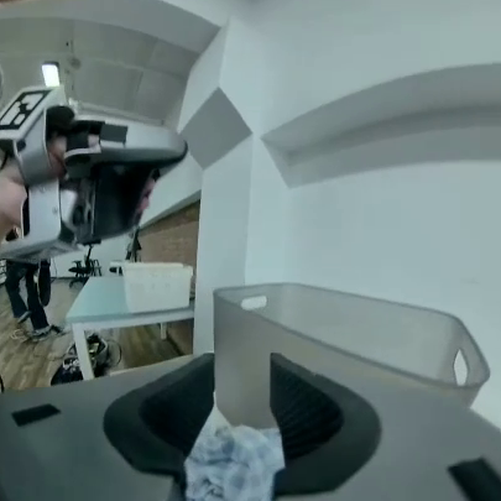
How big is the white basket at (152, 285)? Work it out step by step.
Real size ≈ 30.6 cm
Edges: (125, 287), (189, 287)
Size in pixels = 189 − 125 = 64 px
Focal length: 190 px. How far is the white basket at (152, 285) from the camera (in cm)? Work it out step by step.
Distance = focal length × real size ÷ size in pixels = 190 × 30.6 ÷ 64 = 90.8 cm
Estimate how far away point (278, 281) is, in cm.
68.2
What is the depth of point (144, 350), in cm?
151.9
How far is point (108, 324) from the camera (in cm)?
72.1
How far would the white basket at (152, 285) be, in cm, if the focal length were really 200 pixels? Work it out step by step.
Distance = focal length × real size ÷ size in pixels = 200 × 30.6 ÷ 64 = 95.6 cm
